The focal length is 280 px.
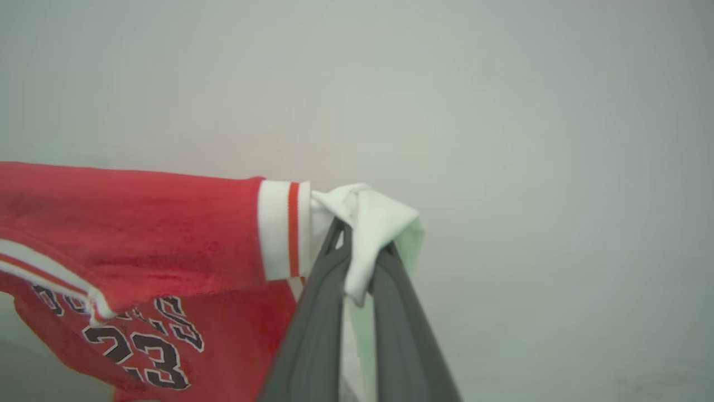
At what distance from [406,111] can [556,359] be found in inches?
14.27

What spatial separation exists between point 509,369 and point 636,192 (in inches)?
10.27

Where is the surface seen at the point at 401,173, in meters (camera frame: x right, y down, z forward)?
(0.047, -0.025, 0.279)

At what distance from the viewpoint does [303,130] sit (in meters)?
0.279

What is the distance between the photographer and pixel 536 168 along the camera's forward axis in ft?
0.841

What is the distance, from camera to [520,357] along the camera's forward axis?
0.339 metres

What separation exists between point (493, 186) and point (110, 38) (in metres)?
0.426

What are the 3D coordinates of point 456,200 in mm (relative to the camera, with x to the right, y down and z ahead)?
(103, 3, 280)

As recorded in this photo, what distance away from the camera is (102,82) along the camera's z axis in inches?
11.55

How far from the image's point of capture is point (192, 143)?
303mm

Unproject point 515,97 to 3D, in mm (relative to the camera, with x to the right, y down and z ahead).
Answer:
(137, -86, 231)

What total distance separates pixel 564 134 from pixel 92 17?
1.589ft

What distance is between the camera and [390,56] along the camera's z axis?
24.0 centimetres

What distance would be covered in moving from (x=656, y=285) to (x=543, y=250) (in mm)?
135

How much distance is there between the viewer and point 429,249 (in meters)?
0.304

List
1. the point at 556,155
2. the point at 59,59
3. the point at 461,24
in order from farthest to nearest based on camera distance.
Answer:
the point at 59,59 > the point at 556,155 > the point at 461,24

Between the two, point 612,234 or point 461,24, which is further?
point 612,234

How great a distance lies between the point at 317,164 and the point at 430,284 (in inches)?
7.51

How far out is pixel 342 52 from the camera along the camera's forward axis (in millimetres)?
246

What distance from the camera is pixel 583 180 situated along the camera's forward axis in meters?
0.253

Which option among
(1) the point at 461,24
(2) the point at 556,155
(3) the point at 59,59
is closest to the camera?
(1) the point at 461,24
